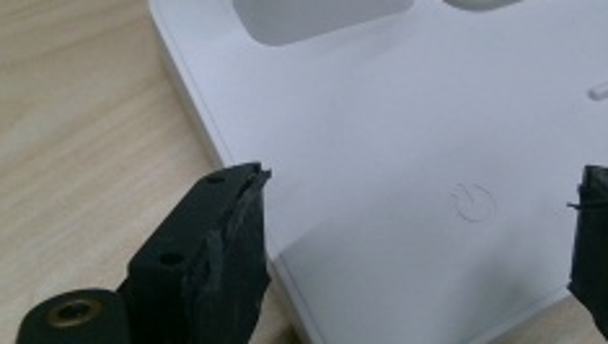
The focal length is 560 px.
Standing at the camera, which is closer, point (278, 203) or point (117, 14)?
point (278, 203)

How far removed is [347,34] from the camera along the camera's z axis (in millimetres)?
144

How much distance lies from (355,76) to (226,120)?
0.108 feet

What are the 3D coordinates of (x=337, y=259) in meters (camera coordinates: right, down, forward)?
(0.007, 0.018, 0.112)

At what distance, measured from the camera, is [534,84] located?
13.7 cm

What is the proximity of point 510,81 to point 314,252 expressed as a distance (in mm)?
68

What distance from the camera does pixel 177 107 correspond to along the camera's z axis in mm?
149

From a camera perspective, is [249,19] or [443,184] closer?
[443,184]

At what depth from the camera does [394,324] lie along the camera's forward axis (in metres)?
0.105

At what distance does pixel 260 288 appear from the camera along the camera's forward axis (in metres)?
0.091

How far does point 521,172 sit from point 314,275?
53mm

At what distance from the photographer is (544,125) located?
0.130 meters

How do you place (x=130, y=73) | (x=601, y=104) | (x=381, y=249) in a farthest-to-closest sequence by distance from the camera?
1. (x=130, y=73)
2. (x=601, y=104)
3. (x=381, y=249)

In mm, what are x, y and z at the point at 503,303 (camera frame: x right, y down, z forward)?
(39, 26, 107)

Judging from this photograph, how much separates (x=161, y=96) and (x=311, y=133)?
4.6 centimetres

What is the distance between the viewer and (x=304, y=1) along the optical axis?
0.137m

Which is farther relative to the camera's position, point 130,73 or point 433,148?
point 130,73

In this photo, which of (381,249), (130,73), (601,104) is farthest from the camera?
(130,73)

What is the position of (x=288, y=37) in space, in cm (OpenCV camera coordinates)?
(-0.3, -3.3, 14.1)

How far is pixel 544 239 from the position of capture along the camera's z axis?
0.372 ft

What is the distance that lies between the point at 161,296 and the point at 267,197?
0.055 meters

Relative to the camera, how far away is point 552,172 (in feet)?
0.396

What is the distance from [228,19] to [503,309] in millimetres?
96
